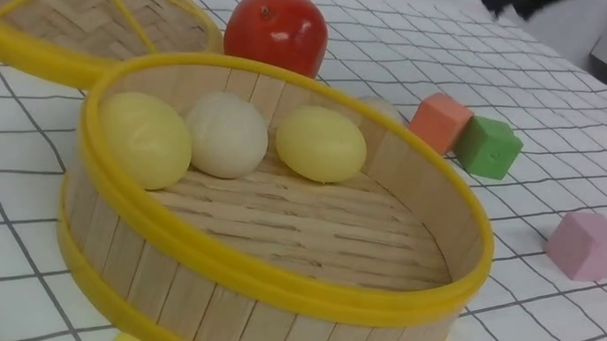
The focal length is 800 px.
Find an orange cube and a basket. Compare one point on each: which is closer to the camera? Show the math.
Orange cube: pixel (442, 117), depth ≈ 61.6 cm
Basket: pixel (297, 282), depth ≈ 31.7 cm
Compare the depths: 31.7 < 61.6
Closer: basket
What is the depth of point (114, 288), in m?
0.355
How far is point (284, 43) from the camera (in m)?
0.569
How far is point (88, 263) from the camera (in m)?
0.364
